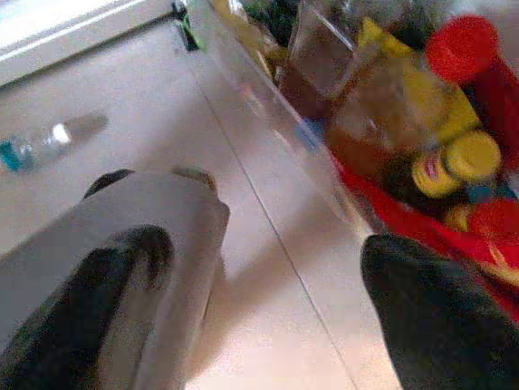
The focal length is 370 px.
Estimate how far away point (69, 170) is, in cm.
57.7
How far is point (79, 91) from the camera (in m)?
0.58
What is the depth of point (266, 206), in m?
0.59
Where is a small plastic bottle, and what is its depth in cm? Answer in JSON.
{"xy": [29, 150], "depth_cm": 57.4}
